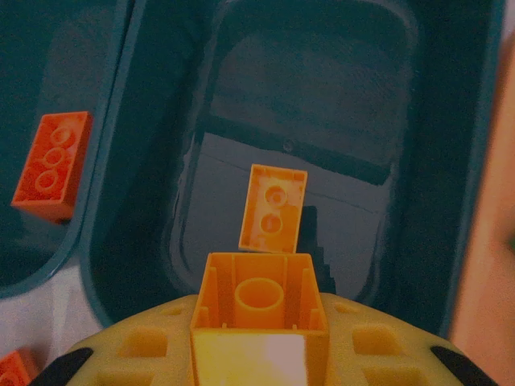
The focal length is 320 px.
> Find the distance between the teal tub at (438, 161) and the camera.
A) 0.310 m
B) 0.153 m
B) 0.153 m
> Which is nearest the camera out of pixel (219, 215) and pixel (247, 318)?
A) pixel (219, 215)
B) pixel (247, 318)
B) pixel (247, 318)
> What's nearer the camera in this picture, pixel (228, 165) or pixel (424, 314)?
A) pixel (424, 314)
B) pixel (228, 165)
A) pixel (424, 314)
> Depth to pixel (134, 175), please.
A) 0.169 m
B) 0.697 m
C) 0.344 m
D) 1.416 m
A) 0.169 m
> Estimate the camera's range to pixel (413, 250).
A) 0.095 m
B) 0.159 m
B) 0.159 m
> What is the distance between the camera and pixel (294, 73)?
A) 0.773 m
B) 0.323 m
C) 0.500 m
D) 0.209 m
D) 0.209 m
